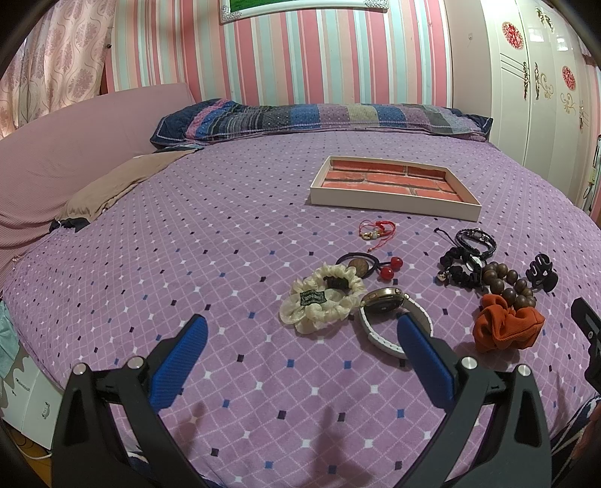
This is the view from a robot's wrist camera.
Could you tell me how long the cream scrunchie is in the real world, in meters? 0.089 metres.
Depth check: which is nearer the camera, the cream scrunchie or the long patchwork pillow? The cream scrunchie.
